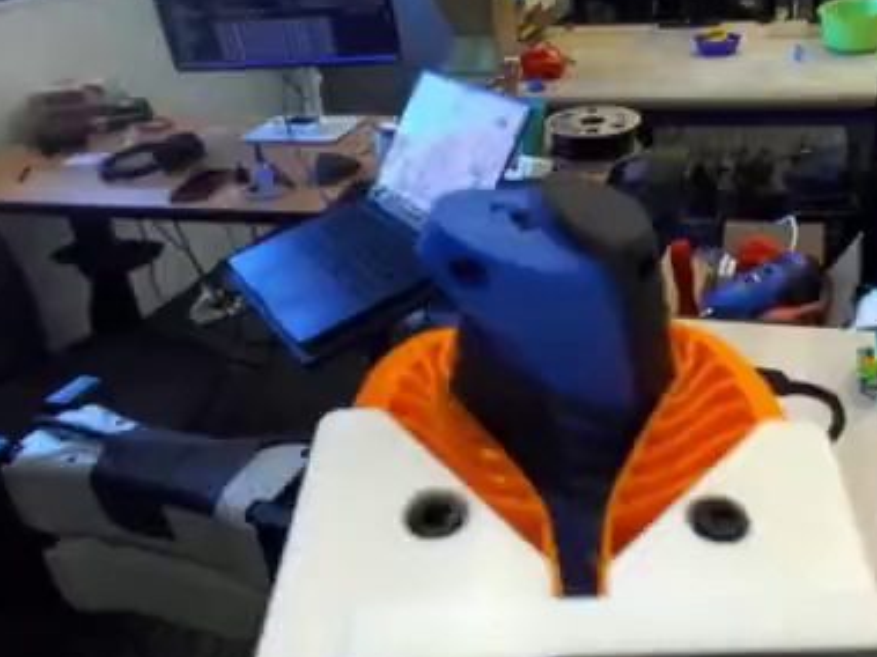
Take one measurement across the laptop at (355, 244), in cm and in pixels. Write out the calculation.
True span: about 41.9 cm
Opposite edges: (272, 325), (508, 97)
Span in pixels = sqrt((508 - 272)^2 + (325 - 97)^2) = 328 px
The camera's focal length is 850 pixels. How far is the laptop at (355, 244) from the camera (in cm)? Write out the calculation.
Depth = focal length * true span / span in pixels = 850 * 41.9 / 328 = 108.6 cm
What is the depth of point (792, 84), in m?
2.034
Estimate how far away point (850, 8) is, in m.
2.248
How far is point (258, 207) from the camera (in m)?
1.636
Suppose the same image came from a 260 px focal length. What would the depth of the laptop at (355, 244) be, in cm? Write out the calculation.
Depth = focal length * true span / span in pixels = 260 * 41.9 / 328 = 33.2 cm
